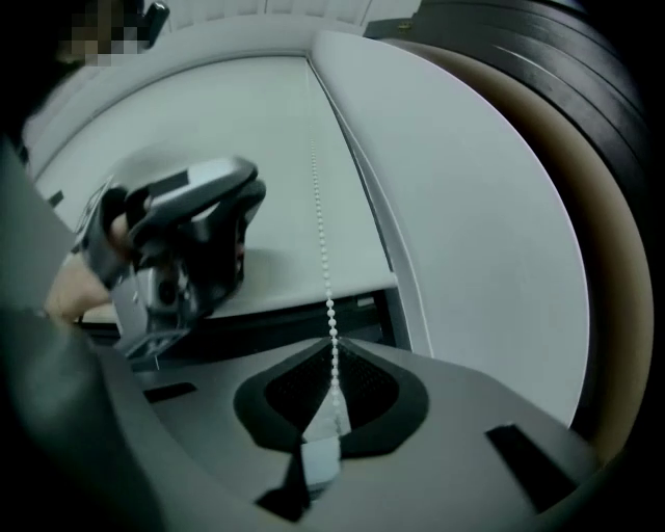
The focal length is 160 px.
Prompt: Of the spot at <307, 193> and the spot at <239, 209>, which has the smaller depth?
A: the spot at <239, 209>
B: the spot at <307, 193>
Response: A

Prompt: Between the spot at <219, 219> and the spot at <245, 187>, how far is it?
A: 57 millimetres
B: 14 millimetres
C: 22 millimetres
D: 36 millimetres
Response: D

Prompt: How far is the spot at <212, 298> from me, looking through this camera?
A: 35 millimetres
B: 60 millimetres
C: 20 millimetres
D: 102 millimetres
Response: D

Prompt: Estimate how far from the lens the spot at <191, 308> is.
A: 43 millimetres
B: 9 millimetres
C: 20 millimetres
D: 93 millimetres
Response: D

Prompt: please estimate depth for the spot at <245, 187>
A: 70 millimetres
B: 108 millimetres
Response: B

